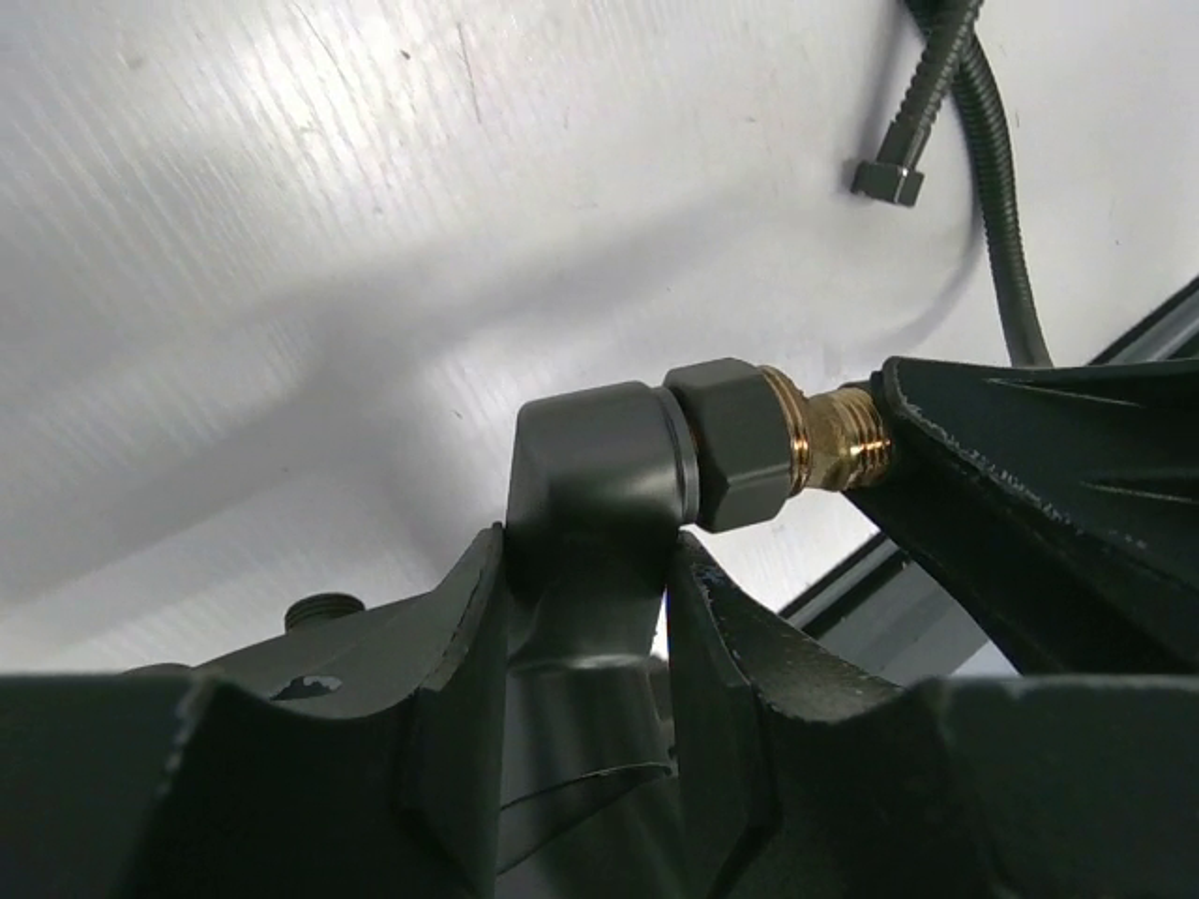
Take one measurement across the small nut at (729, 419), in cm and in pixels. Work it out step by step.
True size ≈ 3.1 cm
Edge pixels: (715, 361), (754, 521)
Size in the image = √((754 − 715)² + (521 − 361)²) = 165 px
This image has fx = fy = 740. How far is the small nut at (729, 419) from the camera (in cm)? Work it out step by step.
Distance = focal length × true size ÷ size in the image = 740 × 3.1 ÷ 165 = 13.9 cm
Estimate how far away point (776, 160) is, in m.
0.26
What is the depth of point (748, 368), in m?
0.14
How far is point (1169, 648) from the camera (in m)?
0.12
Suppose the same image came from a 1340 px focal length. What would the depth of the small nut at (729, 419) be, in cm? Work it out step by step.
Distance = focal length × true size ÷ size in the image = 1340 × 3.1 ÷ 165 = 25.2 cm
